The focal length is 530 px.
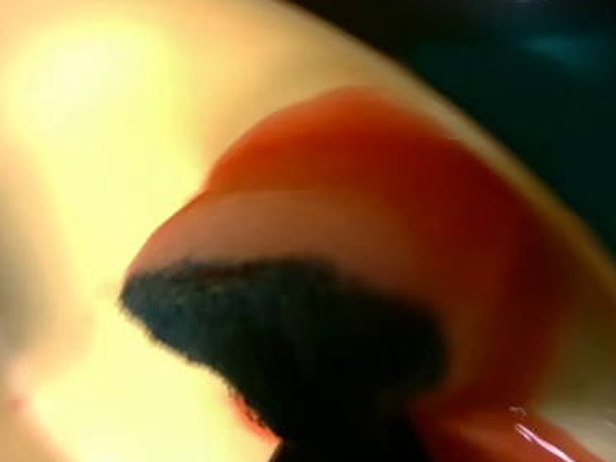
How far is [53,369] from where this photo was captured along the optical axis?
15.1cm

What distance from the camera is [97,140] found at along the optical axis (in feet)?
0.346

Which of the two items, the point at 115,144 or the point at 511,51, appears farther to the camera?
the point at 115,144

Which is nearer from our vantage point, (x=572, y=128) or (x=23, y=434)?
(x=572, y=128)

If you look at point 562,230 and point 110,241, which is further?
point 110,241

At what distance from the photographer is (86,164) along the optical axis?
0.361ft

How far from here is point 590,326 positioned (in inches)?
3.12

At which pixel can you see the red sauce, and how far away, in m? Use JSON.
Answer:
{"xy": [438, 240], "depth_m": 0.079}

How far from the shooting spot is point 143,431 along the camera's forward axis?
0.475ft

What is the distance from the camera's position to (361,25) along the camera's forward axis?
74 mm

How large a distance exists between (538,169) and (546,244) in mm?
12

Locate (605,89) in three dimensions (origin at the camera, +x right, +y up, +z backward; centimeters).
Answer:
(3.8, 1.8, -6.4)

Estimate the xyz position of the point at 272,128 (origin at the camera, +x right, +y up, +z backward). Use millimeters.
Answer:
(-6, 17, -89)

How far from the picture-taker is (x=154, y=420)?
14.0 centimetres

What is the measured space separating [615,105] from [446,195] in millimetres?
26

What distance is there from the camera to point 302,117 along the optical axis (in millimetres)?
86

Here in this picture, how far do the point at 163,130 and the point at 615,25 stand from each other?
0.073 m

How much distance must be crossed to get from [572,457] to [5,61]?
126 mm
